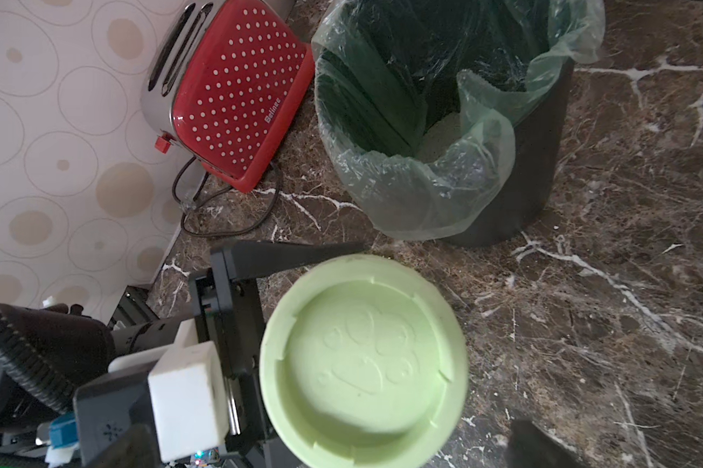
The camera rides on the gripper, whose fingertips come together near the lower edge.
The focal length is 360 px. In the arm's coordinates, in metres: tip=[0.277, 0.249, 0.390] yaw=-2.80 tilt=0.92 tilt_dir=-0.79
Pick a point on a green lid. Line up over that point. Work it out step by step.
Green lid: at (362, 348)
Where the gripper would land: (396, 423)
Error right in the image ≈ -0.008 m
Error up in the image ≈ 0.025 m
Image right, in the arm's axes = (cos(yaw), sin(yaw)) = (cos(-2.80), sin(-2.80)) = (-0.942, -0.335)
Image up, in the arm's axes = (-sin(yaw), cos(yaw)) = (0.335, -0.942)
Move = error right × image right + error up × image up = -0.008 × (-0.942, -0.335) + 0.025 × (0.335, -0.942) = (0.016, -0.021) m
New position = tip + move = (0.277, 0.249) + (0.016, -0.021) = (0.293, 0.228) m
Length of the move = √(0.016² + (-0.021)²) = 0.026 m
Lined up before the move (within 0.02 m)? 0.026 ≥ 0.02, so no
